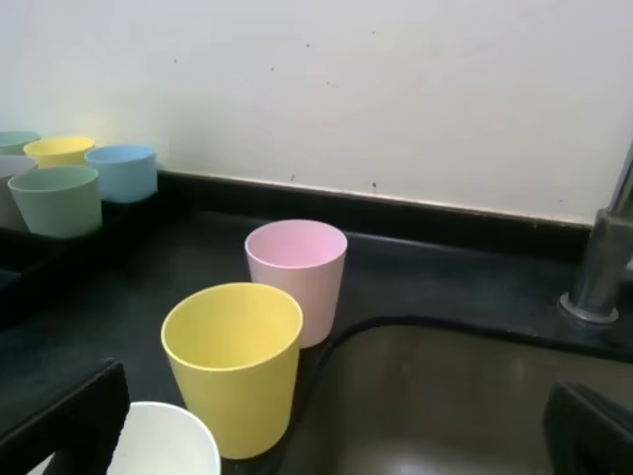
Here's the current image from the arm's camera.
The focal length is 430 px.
If a caption for this image read 'the faucet is on the right, the yellow cup located at (234, 327) is on the left', would the caption contain an error?
A. no
B. yes
A.
If you removed whichever of the faucet or the pink cup located at (294, 246) is further left in the image, which would remain?
A. the faucet
B. the pink cup
A.
